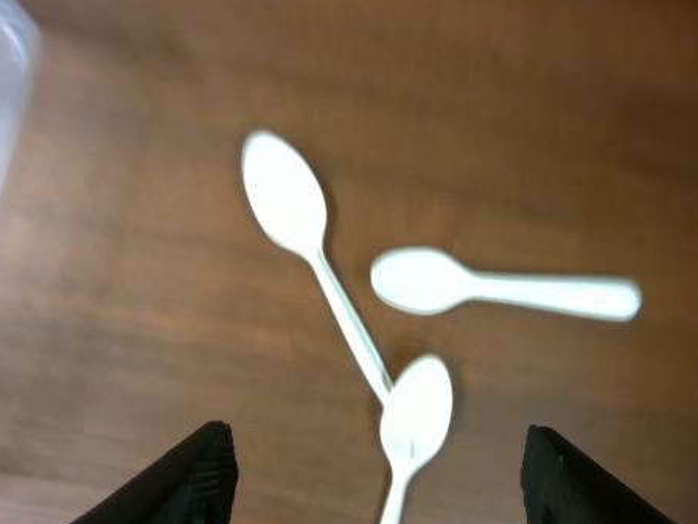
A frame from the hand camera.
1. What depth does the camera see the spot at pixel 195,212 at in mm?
282 mm
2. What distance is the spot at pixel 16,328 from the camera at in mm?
271 mm
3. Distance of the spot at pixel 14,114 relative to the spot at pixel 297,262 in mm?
172 mm
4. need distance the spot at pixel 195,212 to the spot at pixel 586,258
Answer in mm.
227 mm
